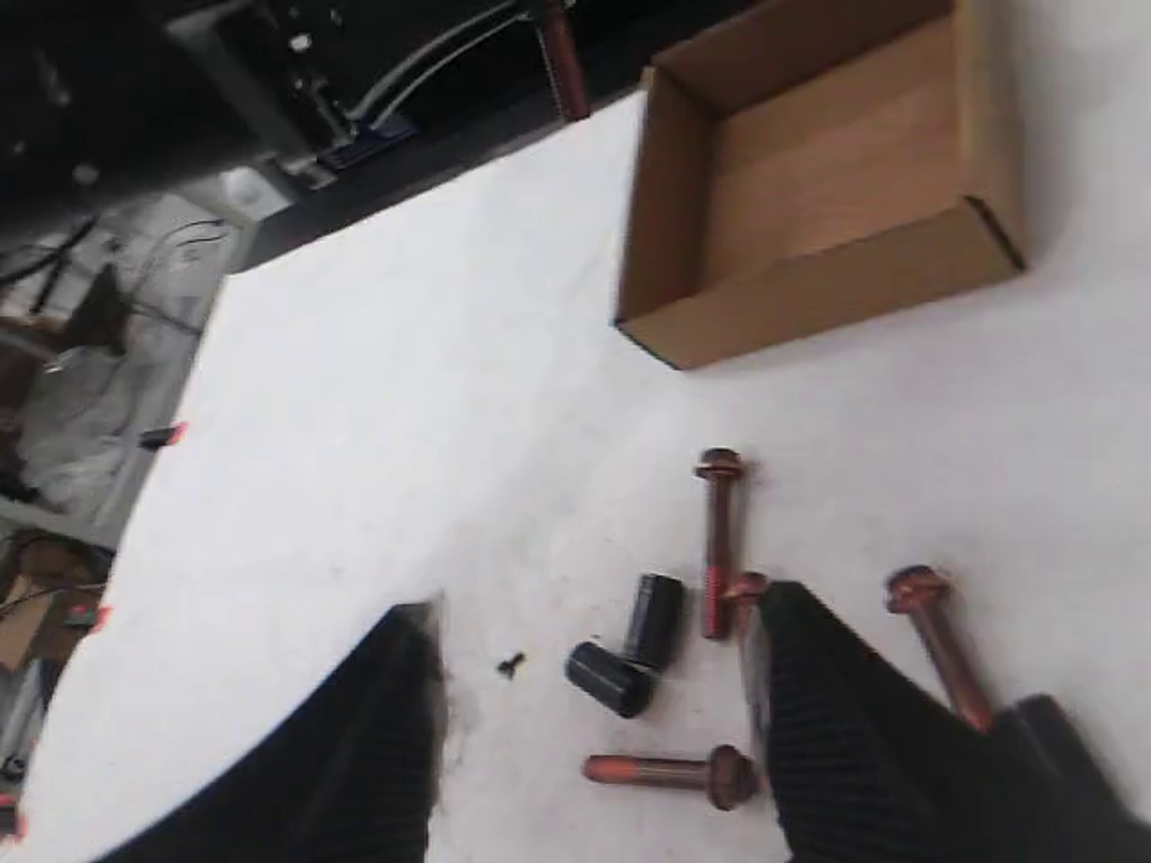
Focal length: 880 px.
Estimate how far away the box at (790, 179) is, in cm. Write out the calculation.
Actual span ≈ 15.5 cm
Opposite edges: (634, 191), (1016, 164)
Apparent span = √((1016 − 634)² + (191 − 164)²) = 383 px
Distance from the camera = focal length × actual span / apparent span = 880 × 15.5 / 383 = 35.6 cm
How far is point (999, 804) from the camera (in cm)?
7.0
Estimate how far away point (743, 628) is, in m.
0.320
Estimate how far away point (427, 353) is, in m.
0.548
